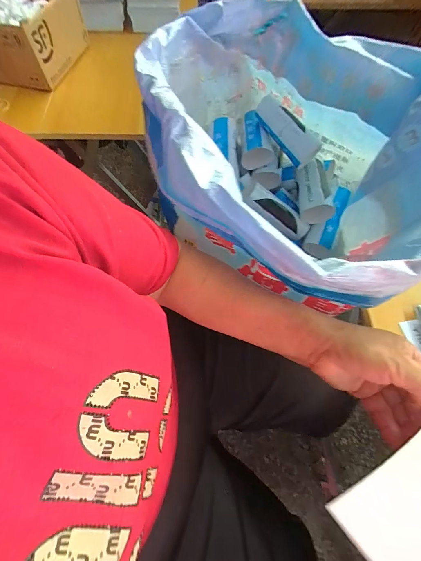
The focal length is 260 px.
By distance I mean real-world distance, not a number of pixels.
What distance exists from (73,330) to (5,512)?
0.08 m

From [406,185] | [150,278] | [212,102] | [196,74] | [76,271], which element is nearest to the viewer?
[76,271]

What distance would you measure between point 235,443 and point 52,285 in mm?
798

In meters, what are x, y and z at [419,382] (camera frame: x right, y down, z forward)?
(0.153, 0.077, 0.205)

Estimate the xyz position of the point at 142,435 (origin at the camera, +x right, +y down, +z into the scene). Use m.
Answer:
(-0.044, 0.099, 0.163)

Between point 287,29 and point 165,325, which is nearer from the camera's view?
point 165,325

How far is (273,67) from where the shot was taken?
41.4 cm

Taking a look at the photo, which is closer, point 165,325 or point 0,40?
point 165,325

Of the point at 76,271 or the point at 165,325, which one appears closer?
the point at 76,271

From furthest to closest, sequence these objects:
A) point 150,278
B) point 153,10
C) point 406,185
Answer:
point 153,10, point 406,185, point 150,278

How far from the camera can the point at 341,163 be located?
52.0 cm

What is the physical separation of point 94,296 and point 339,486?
2.837 feet

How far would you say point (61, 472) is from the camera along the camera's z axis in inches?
5.06

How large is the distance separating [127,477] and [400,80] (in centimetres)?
47.5

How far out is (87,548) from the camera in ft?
0.43

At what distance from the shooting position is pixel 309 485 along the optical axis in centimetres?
72.5

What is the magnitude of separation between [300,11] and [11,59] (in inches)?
19.55

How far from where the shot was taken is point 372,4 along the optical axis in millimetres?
988

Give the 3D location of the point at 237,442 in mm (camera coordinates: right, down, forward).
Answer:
(70, 470, 758)

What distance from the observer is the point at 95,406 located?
0.14m

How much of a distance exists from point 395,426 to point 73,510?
0.814 feet

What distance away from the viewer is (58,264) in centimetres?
13.0

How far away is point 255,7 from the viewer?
13.17 inches
